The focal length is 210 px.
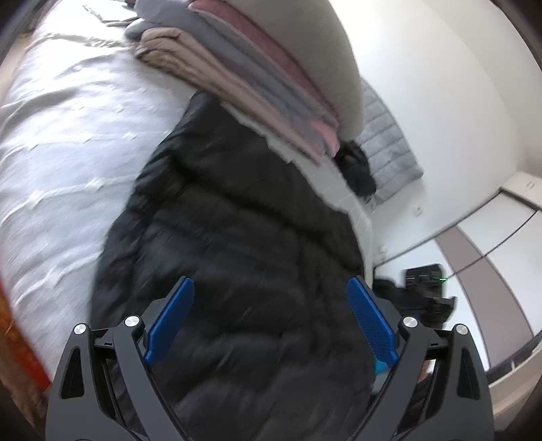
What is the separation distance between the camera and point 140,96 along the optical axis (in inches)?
10.10

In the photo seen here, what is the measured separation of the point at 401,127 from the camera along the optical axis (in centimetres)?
151.2

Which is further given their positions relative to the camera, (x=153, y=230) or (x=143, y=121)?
(x=143, y=121)

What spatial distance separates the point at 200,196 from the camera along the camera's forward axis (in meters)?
0.23

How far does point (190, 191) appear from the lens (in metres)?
0.23

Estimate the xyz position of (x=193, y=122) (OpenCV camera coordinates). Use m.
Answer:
(-0.108, -0.142, 0.264)

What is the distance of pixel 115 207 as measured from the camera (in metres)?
0.16

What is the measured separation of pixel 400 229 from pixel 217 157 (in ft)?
7.05

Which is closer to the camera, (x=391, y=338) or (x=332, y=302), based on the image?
(x=391, y=338)

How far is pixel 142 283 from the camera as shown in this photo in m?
0.14

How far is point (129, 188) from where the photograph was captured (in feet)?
0.59

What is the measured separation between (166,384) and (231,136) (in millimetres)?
363

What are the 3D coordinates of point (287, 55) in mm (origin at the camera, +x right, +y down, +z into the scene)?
(50, -466, 453)

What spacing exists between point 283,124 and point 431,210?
193.4 centimetres

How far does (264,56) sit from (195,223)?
1.606 feet

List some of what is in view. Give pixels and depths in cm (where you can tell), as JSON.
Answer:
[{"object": "white bed", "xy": [68, 136]}, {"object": "grey rug", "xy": [390, 149], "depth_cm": 155.5}, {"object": "black puffer jacket", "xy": [237, 231], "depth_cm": 26.4}]

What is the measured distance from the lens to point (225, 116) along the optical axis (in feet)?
1.17
